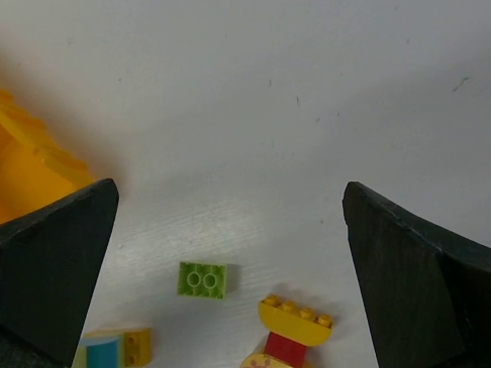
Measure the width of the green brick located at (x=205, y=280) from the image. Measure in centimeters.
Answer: It measures about 3.1 cm.
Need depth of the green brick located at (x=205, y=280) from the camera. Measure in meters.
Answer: It's about 0.367 m away.
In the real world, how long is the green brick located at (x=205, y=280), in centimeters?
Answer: It measures roughly 4.7 cm.
